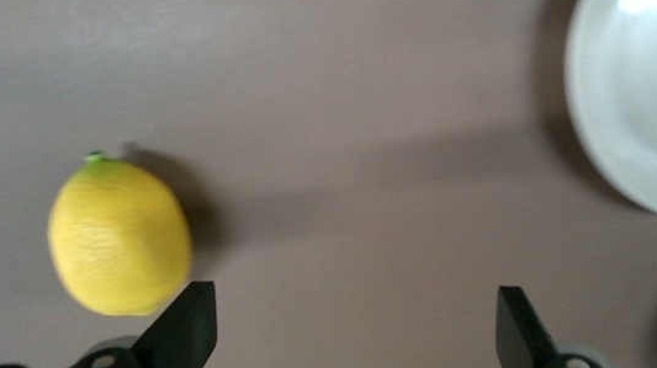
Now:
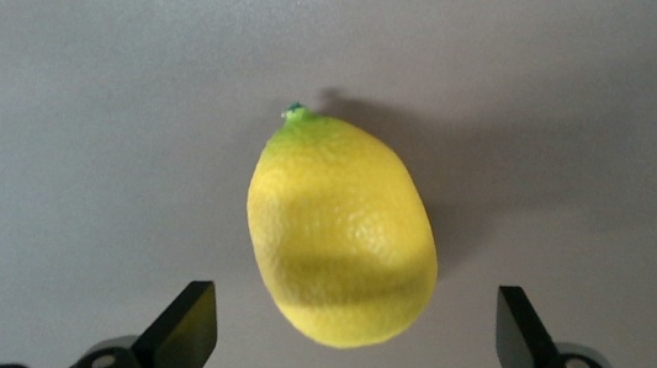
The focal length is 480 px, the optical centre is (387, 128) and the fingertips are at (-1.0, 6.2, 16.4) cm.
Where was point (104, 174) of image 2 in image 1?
out of view
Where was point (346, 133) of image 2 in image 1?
[127, 171]
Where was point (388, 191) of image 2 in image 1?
[145, 207]
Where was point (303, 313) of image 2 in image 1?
[82, 289]
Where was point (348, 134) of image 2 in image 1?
[127, 172]
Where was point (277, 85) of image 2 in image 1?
[91, 138]
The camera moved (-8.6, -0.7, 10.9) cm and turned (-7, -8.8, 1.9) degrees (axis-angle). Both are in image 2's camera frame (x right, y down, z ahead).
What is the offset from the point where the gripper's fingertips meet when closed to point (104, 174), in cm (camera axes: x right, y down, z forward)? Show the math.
Match in image 1: out of view, so can't triangulate
Depth ≈ 21.8 cm
Right of the camera = (x − centre x) × depth / focal length = (104 − 387) × 21.8 / 480 = -12.9 cm
Down from the camera = (y − centre y) × depth / focal length = (174 − 128) × 21.8 / 480 = 2.1 cm
From the fingertips = (right, down, depth) − fingertips = (-12.9, 2.1, 21.8) − (-1.0, 6.2, 16.4) = (-11.9, -4.1, 5.4) cm
If I closed now, would that point be between the fingertips? no
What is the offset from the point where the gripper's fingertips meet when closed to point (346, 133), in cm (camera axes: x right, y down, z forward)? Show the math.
Match in image 1: (127, 171)
Lens distortion: small
Corrected for the turn = (127, 171) rotated by (7, 8.8, -1.9) degrees = (217, 118)
Disparity in x = 217 − 346 = -129 px
Pixels from centre = 217 − 387 = -170 px
Depth = (focal length × move right − pixels from centre × move ahead) / disparity = (480 × (-8.6) − (-170) × 10.9) / (-129) = (-4128 − (-1853)) / (-129) = -2275 / (-129) = 17.6 cm
Right of the camera = (x − centre x) × depth / focal length = (346 − 387) × 17.6 / 480 = -1.5 cm
Down from the camera = (y − centre y) × depth / focal length = (133 − 128) × 17.6 / 480 = 0.2 cm
From the fingertips = (right, down, depth) − fingertips = (-1.5, 0.2, 17.6) − (-1.0, 6.2, 16.4) = (-0.5, -6.0, 1.2) cm
If I closed now, would that point be between the fingertips? no
